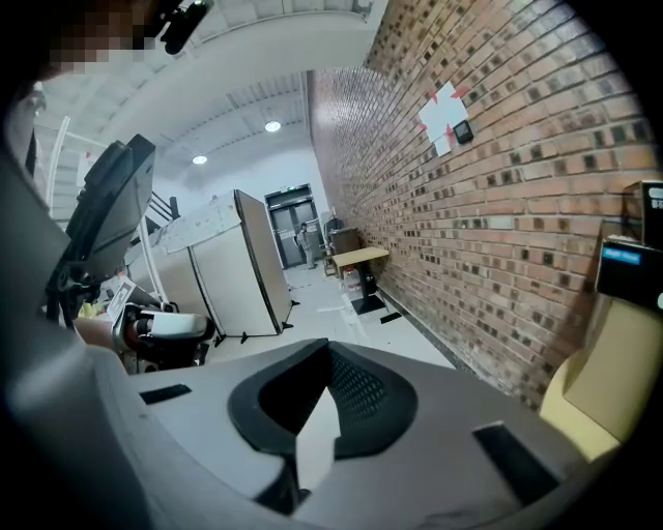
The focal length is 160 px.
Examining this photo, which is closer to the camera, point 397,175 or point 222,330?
point 397,175

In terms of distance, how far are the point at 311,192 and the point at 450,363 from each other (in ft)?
19.799

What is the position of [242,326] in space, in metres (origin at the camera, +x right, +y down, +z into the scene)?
(-1.069, 0.818, 1.778)

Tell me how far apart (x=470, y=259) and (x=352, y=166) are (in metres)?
1.951

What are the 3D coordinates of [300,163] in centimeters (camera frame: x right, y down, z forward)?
(-98.8, -380.1, 535.1)

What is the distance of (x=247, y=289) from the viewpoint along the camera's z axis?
1648mm

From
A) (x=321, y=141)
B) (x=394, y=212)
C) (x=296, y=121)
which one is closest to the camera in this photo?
(x=394, y=212)

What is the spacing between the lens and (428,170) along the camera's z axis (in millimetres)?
743

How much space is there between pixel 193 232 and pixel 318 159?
4.822m

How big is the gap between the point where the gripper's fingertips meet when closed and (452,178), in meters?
0.933

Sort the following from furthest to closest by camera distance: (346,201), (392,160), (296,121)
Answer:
(296,121) > (346,201) > (392,160)

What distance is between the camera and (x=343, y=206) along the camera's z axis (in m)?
3.301

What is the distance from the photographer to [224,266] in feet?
5.304

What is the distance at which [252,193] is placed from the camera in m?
5.365

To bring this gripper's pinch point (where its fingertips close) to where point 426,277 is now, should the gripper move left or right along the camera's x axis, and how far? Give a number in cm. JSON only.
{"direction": "right", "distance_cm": 75.5}

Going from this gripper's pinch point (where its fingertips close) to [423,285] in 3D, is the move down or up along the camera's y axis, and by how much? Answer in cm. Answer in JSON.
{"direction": "down", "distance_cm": 12.7}

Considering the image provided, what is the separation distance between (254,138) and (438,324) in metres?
7.621

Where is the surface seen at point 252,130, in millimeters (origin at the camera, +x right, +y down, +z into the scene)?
(-2782, -4919, 4488)

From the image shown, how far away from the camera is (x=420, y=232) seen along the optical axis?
39.97 inches

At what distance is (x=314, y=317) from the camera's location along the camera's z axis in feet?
6.630

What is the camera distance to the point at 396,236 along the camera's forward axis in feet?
4.548

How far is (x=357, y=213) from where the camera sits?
2.407 metres

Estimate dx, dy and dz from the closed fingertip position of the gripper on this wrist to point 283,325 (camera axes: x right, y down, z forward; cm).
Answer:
(-54.8, 75.2, 177.4)

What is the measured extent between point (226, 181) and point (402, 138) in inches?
261.06

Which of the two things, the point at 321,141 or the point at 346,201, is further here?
the point at 321,141

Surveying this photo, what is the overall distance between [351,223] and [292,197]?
3.652 metres

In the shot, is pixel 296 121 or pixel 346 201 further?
pixel 296 121
